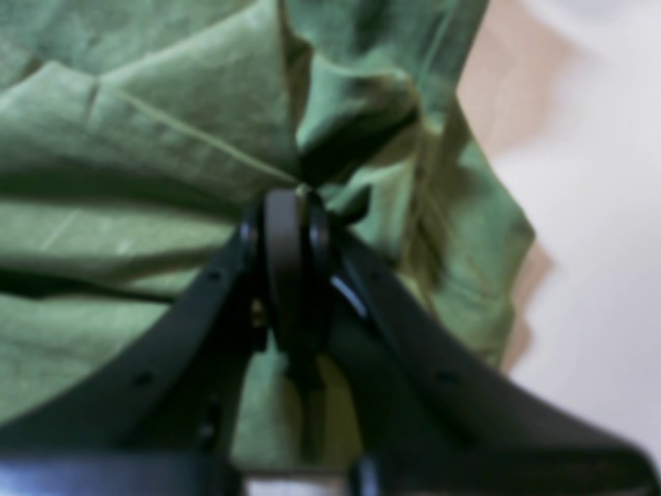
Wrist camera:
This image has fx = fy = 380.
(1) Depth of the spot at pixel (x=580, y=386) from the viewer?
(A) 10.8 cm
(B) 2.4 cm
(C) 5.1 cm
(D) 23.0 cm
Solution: A
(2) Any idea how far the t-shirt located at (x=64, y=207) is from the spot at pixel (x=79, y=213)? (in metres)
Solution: 0.006 m
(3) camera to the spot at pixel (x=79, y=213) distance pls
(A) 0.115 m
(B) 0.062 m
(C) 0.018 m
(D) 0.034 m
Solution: A
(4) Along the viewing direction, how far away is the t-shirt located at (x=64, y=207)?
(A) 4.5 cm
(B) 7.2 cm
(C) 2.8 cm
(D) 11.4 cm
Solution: D
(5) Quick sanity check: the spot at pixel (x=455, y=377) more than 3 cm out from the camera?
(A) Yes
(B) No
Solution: A
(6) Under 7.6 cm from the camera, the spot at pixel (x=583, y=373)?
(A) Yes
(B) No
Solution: B
